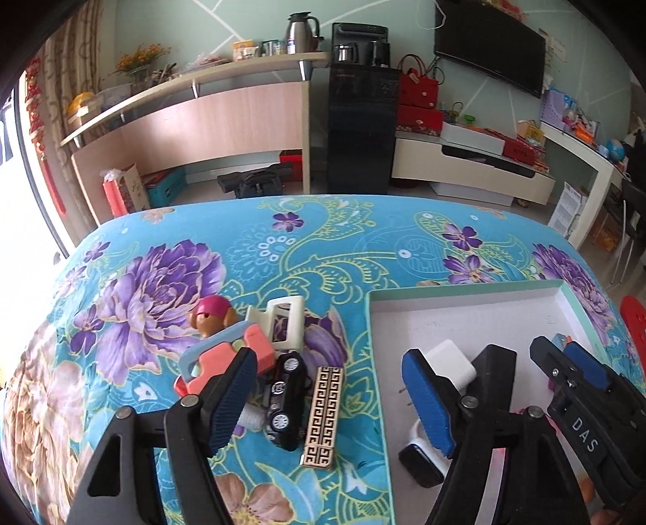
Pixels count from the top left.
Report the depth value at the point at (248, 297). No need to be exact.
Measured from the camera, the point at (248, 297) is 0.24 m away.
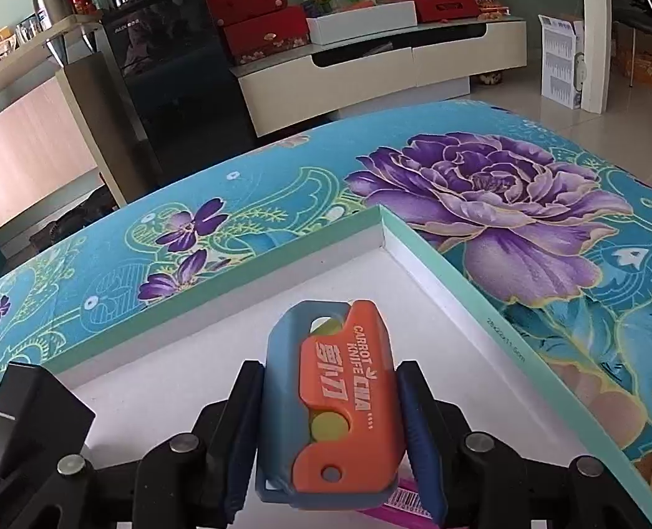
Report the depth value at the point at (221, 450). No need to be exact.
Measured from the camera, the point at (221, 450) is 0.07 m away.
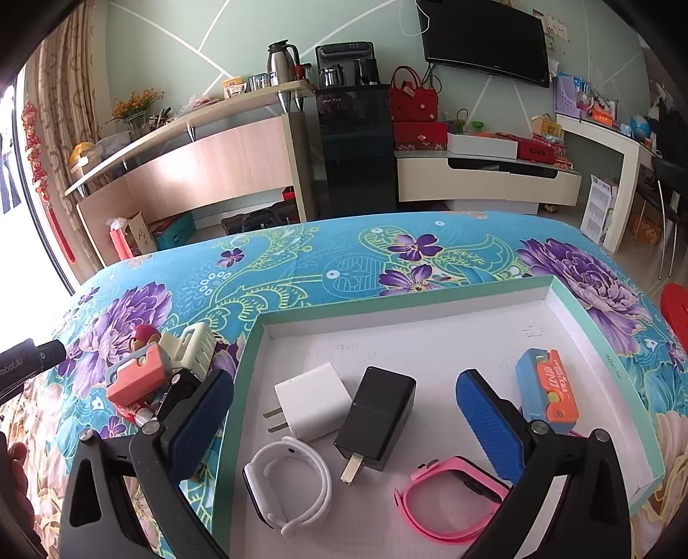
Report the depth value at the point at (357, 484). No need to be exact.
Measured from the camera, the point at (357, 484) is 0.13 m away.
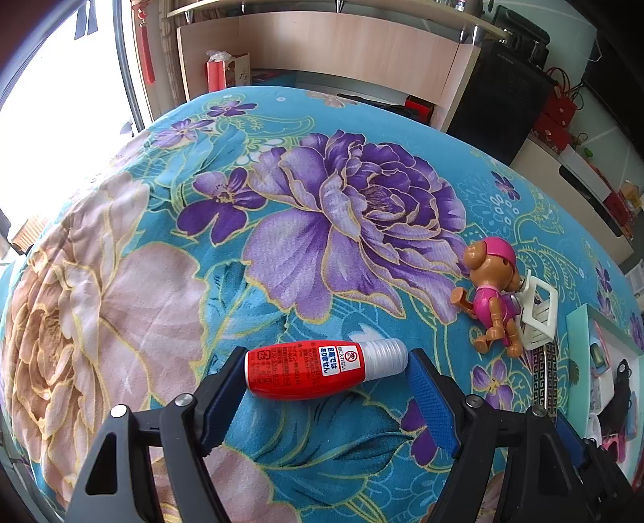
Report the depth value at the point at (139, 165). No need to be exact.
Measured from the camera, the point at (139, 165) is 0.17 m away.
